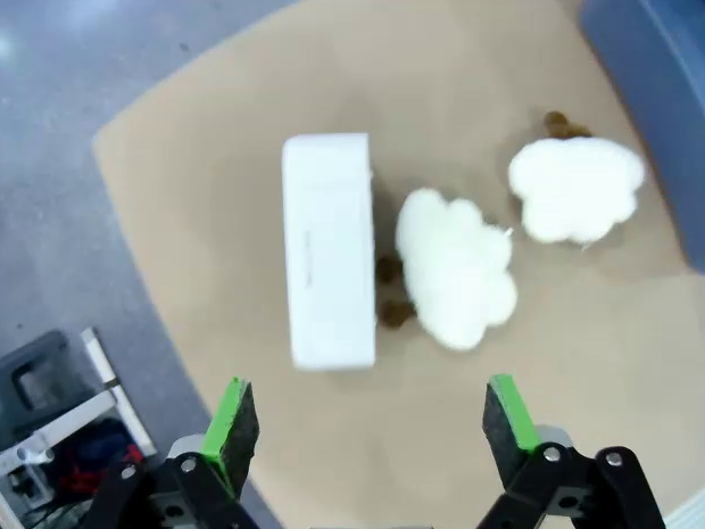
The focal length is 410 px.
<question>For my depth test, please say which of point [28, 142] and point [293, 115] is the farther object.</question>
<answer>point [28, 142]</answer>
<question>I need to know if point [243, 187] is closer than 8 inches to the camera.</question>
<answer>no</answer>
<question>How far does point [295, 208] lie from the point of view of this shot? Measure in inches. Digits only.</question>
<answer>8.7</answer>
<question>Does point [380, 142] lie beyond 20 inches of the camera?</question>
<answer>no</answer>
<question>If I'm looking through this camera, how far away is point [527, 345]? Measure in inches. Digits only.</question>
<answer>11.2</answer>
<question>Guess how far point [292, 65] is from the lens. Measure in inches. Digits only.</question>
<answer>11.3</answer>
